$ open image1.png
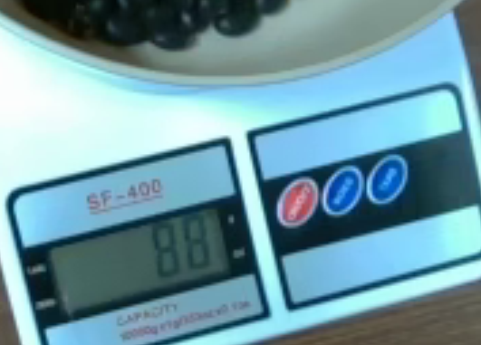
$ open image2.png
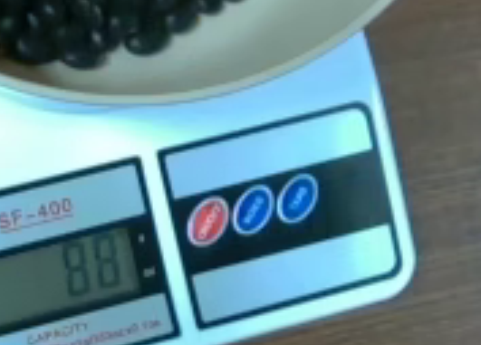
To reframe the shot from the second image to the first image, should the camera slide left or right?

left

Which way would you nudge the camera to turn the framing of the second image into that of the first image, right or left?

left

